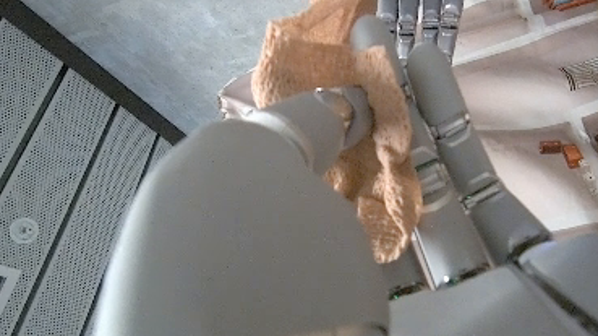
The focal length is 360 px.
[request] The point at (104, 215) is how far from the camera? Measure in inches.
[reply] It's about 56.4 in away.
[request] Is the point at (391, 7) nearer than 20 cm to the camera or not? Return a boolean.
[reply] False
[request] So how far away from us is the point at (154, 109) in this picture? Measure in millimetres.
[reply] Roughly 1659 mm.
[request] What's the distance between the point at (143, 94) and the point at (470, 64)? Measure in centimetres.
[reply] Close to 130.2 cm.
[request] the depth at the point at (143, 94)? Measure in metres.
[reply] About 1.585 m.
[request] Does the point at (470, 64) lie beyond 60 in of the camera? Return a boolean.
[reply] False
